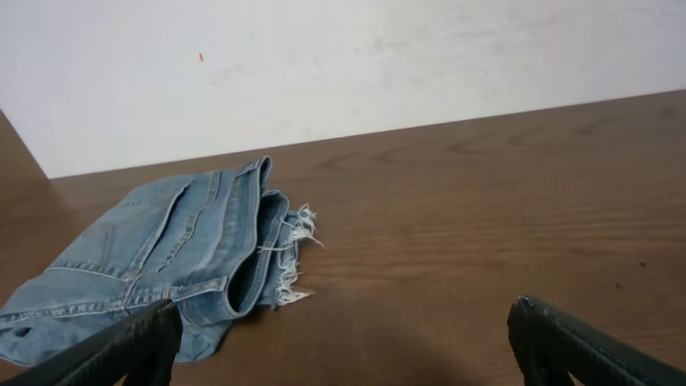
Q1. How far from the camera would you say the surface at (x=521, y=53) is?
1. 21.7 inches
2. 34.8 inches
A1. 1. 21.7 inches

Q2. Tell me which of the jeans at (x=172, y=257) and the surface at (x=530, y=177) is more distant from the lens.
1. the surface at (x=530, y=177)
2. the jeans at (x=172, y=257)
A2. 1. the surface at (x=530, y=177)

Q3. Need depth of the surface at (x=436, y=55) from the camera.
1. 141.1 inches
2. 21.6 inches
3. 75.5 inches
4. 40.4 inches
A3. 2. 21.6 inches

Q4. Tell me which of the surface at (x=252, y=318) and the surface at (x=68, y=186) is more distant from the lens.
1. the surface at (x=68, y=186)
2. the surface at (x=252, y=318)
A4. 1. the surface at (x=68, y=186)

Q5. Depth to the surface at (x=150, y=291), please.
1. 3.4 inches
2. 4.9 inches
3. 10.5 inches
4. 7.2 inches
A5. 3. 10.5 inches

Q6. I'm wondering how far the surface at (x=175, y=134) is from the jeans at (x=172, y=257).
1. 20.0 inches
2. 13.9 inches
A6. 2. 13.9 inches

